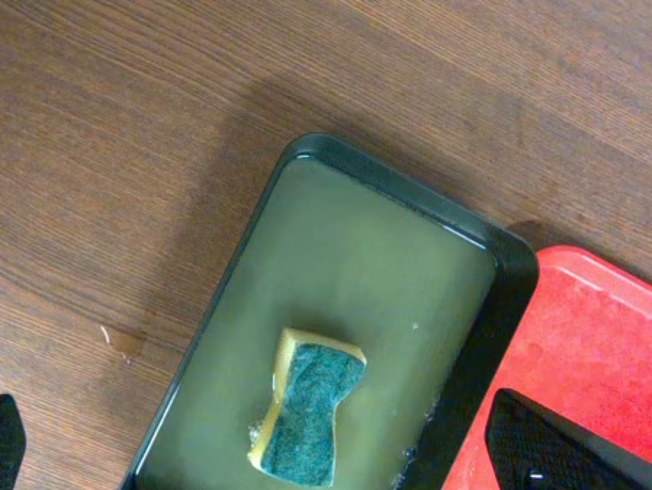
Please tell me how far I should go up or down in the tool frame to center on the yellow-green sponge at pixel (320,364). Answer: down 12.5 cm
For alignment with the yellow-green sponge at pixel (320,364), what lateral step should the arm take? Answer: right 3.9 cm
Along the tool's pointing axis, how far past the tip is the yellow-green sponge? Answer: 16.8 cm
